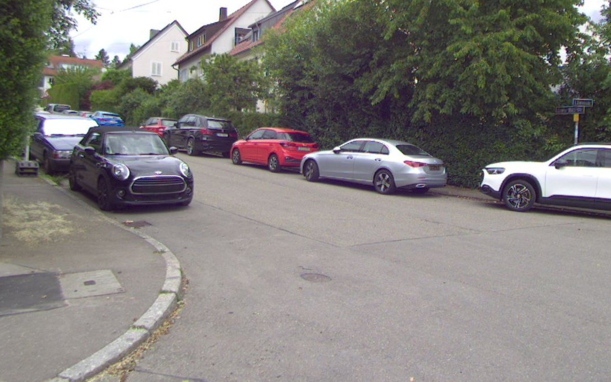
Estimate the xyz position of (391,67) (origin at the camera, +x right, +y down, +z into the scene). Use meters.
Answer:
(2.90, -4.01, 18.71)

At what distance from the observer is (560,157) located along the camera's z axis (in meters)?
12.8

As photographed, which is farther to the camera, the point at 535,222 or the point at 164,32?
the point at 164,32

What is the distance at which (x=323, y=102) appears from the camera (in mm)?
22339

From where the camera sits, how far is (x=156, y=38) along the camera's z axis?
217ft

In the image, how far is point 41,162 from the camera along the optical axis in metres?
14.6

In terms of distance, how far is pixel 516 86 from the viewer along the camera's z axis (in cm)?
1640

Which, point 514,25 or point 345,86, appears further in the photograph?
point 345,86

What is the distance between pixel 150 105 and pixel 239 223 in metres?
33.8

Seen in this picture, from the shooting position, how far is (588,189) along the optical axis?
41.4 feet

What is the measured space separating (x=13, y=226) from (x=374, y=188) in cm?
951

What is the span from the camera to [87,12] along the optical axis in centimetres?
908

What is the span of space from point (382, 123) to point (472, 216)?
30.0 feet

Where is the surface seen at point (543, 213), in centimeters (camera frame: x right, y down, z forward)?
(522, 46, 1233)

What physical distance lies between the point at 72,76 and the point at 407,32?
5428 centimetres

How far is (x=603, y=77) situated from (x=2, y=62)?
1517cm

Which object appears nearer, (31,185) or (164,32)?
(31,185)

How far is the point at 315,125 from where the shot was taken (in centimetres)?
2275

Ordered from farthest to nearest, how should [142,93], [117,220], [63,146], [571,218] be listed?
[142,93], [63,146], [571,218], [117,220]

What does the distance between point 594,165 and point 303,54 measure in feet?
48.1

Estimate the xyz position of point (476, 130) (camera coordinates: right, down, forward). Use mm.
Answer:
(5339, -1793, 17352)

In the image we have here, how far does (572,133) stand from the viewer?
15931 millimetres

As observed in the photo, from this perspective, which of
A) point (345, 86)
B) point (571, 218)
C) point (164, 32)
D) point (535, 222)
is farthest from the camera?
point (164, 32)
